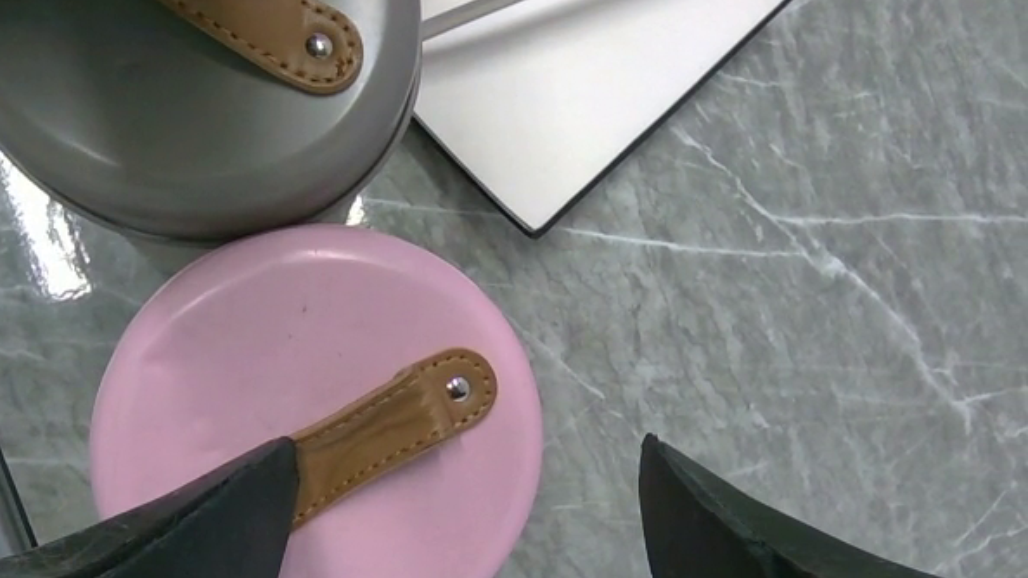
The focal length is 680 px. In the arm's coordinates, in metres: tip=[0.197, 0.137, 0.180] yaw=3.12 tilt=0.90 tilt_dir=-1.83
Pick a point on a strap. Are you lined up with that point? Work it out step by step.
Strap: at (390, 431)
Going straight down, the gripper lands at: (449, 447)
Offset right in the picture ≈ -0.015 m
Offset up in the picture ≈ 0.005 m
Picture right, in the arm's axes = (cos(yaw), sin(yaw)) = (cos(3.12), sin(3.12)) = (-1.000, 0.022)
Picture up, in the arm's axes = (-sin(yaw), cos(yaw)) = (-0.022, -1.000)
Move = offset right × picture right + offset up × picture up = -0.015 × (-1.000, 0.022) + 0.005 × (-0.022, -1.000) = (0.015, -0.005) m
Target = tip + move = (0.197, 0.137) + (0.015, -0.005) = (0.212, 0.132) m
Distance to move = √(0.015² + (-0.005)²) = 0.016 m
Lined up (within 0.02 m)? 0.016 < 0.02, so yes
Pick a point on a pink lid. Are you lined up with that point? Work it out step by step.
Pink lid: at (265, 359)
Going straight down, the gripper lands at: (449, 447)
Offset right in the picture ≈ -0.041 m
Offset up in the picture ≈ 0.021 m
Picture right, in the arm's axes = (cos(yaw), sin(yaw)) = (cos(3.12), sin(3.12)) = (-1.000, 0.022)
Picture up, in the arm's axes = (-sin(yaw), cos(yaw)) = (-0.022, -1.000)
Move = offset right × picture right + offset up × picture up = -0.041 × (-1.000, 0.022) + 0.021 × (-0.022, -1.000) = (0.041, -0.022) m
Target = tip + move = (0.197, 0.137) + (0.041, -0.022) = (0.238, 0.115) m
Distance to move = √(0.041² + (-0.022)²) = 0.047 m
Lined up (within 0.02 m)? 0.047 ≥ 0.02, so no
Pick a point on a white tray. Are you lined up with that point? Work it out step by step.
White tray: at (594, 63)
Going straight down, the gripper lands at: (449, 447)
Offset right in the picture ≈ 0.109 m
Offset up in the picture ≈ 0.171 m
Picture right, in the arm's axes = (cos(yaw), sin(yaw)) = (cos(3.12), sin(3.12)) = (-1.000, 0.022)
Picture up, in the arm's axes = (-sin(yaw), cos(yaw)) = (-0.022, -1.000)
Move = offset right × picture right + offset up × picture up = 0.109 × (-1.000, 0.022) + 0.171 × (-0.022, -1.000) = (-0.113, -0.169) m
Target = tip + move = (0.197, 0.137) + (-0.113, -0.169) = (0.084, -0.032) m
Distance to move = √((-0.113)² + (-0.169)²) = 0.203 m
Lined up (within 0.02 m)? 0.203 ≥ 0.02, so no
